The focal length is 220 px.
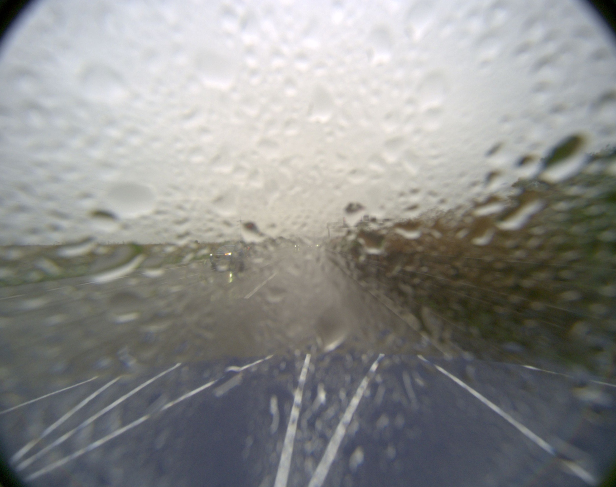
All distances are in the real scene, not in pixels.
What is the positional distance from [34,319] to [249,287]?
5.52 meters

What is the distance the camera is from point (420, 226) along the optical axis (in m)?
7.17

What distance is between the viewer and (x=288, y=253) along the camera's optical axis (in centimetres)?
794

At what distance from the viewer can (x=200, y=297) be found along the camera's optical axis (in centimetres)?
698

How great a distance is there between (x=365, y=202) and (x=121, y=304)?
191 feet

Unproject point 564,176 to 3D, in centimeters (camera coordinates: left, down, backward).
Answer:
(-2650, -724, -2244)

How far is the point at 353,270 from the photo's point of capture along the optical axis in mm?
12093

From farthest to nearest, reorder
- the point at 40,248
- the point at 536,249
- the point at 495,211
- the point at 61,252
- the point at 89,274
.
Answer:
the point at 40,248
the point at 61,252
the point at 89,274
the point at 495,211
the point at 536,249

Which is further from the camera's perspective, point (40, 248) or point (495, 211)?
point (40, 248)

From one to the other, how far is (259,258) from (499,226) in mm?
21784

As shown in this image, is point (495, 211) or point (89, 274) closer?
point (495, 211)

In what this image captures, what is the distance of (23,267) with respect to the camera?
1314 cm

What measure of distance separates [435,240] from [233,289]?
7.04m

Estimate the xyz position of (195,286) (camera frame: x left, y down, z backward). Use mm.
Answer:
(4843, 1712, -9194)

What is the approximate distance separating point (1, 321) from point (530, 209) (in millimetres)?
11735

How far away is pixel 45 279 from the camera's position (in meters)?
11.8

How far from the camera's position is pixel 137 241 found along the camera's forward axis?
83.5ft

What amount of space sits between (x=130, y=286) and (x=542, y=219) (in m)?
13.2

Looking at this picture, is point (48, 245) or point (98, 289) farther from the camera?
point (48, 245)

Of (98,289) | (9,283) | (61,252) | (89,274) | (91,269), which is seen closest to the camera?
(98,289)

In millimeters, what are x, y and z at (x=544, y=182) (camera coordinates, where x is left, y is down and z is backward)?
(-27464, -7343, -25205)

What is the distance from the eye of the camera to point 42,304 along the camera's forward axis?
685 cm

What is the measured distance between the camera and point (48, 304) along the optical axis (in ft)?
22.6
